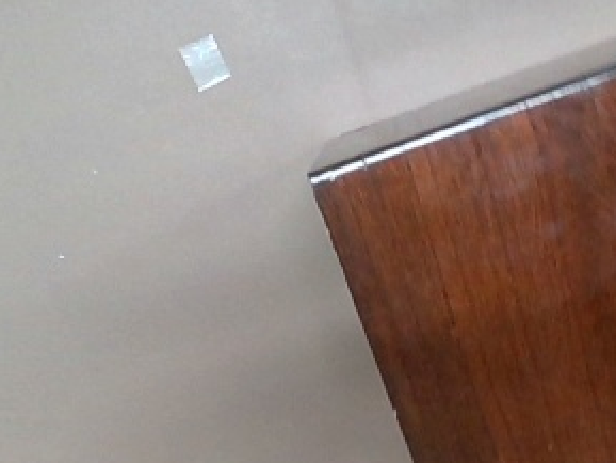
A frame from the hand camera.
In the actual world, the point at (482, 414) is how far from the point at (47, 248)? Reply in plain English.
About 34.3 centimeters apart.
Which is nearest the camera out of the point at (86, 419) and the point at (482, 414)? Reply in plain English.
It's the point at (482, 414).
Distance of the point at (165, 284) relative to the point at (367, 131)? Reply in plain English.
About 17.6 centimeters apart.
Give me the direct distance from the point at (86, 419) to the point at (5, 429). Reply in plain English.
About 6.0 centimeters apart.
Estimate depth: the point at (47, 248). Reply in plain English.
The camera is 58.0 centimeters from the point at (47, 248).
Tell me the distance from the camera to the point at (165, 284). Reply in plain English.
The camera is 57.9 centimeters from the point at (165, 284).
